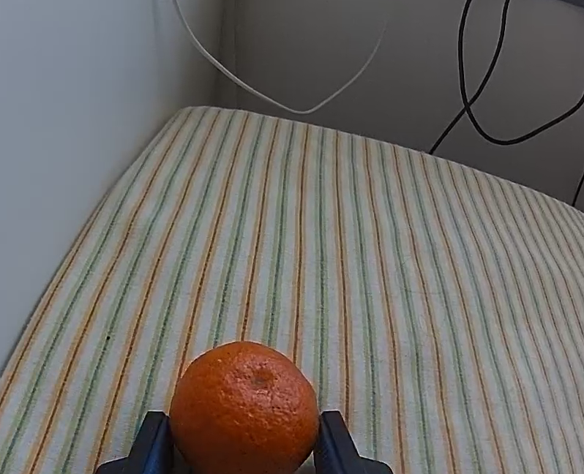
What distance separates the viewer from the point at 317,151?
0.831 ft

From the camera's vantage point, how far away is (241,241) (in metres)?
0.183

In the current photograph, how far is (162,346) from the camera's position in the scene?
0.138 metres

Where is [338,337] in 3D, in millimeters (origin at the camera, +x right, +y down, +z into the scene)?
(17, 35, 155)

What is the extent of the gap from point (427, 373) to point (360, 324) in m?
0.031

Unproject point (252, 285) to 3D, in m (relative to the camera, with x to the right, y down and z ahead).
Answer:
(-0.015, 0.018, 0.166)

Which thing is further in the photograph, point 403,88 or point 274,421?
point 403,88

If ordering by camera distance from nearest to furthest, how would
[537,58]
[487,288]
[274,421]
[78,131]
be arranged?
[274,421]
[78,131]
[487,288]
[537,58]

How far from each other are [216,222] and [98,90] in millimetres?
74

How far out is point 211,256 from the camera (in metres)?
0.173

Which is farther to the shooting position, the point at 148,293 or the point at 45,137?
the point at 148,293

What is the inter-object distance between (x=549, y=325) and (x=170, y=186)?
0.191 m

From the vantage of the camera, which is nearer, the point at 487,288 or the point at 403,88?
the point at 487,288

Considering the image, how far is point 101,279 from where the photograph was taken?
0.505 ft

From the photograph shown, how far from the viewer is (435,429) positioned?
0.441 feet

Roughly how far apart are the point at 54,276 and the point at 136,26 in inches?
4.65

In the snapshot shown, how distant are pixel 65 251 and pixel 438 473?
15.5 centimetres

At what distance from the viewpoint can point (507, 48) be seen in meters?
0.345

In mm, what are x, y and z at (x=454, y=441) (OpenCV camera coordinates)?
(56, 65, 131)

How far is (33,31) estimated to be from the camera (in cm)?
10.4

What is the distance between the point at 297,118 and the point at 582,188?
0.326m

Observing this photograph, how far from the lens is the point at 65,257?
0.159 metres

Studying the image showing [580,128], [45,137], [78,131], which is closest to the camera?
[45,137]
